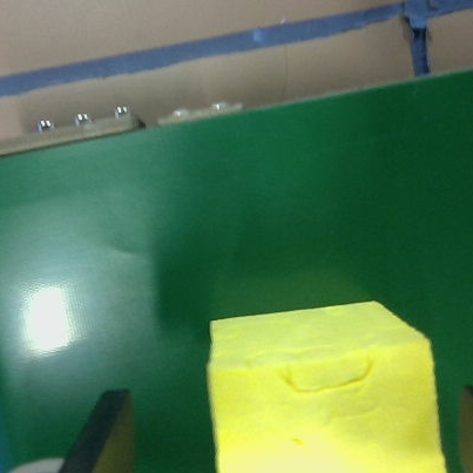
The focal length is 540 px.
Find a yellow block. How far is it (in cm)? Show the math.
Pixel: (324, 406)
Endpoints: (212, 411), (436, 392)
Size in pixels = √((436 − 212)² + (411 − 392)²) = 225 px
Physical size ≈ 6.1 cm
Distance from the camera = focal length × physical size ÷ size in pixels = 540 × 6.1 ÷ 225 = 14.6 cm
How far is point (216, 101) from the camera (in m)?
0.261
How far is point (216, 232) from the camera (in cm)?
19.5
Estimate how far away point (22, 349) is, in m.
0.194
